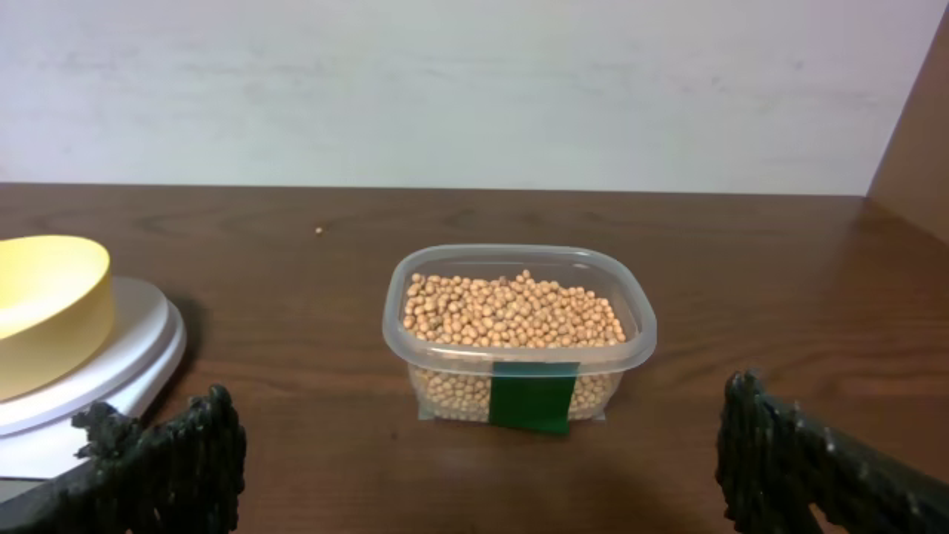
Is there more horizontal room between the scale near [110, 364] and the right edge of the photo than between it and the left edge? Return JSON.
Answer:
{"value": "yes"}
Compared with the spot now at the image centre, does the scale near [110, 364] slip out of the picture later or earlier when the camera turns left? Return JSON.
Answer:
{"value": "later"}
